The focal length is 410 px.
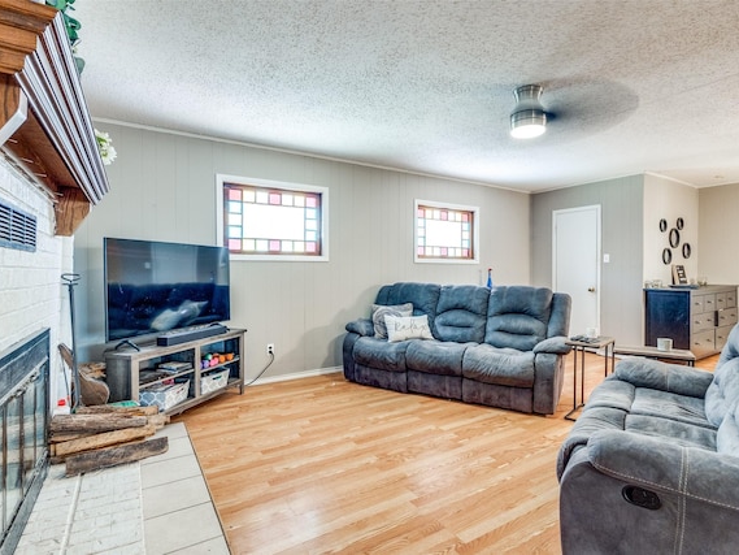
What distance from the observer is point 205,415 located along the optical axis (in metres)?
3.31

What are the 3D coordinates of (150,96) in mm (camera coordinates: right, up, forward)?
(-1545, 1276, 3002)

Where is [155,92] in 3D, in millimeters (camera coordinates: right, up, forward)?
(-1477, 1276, 2939)

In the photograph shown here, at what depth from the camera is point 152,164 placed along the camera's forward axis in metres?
3.67

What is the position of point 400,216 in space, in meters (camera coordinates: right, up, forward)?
(0.40, 0.76, 5.15)

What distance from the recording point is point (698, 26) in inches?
78.8

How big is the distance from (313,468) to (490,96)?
2.69 metres

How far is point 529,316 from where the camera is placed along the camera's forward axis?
3842mm

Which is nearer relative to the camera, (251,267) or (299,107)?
(299,107)

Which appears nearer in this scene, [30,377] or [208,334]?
[30,377]

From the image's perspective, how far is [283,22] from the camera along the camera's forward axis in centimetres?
208

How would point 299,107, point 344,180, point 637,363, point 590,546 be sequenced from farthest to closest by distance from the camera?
point 344,180, point 299,107, point 637,363, point 590,546

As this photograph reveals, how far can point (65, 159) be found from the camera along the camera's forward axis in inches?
57.0

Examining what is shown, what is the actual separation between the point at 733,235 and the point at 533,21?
18.7ft

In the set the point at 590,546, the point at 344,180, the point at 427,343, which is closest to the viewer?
the point at 590,546

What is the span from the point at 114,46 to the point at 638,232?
554 cm

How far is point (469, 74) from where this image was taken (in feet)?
8.39

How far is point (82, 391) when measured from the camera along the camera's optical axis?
269 cm

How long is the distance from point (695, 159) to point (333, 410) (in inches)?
186

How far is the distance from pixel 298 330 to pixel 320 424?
4.79 feet

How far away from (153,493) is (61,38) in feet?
5.54

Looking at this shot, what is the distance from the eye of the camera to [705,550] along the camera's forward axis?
3.73 ft

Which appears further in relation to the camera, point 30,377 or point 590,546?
point 30,377
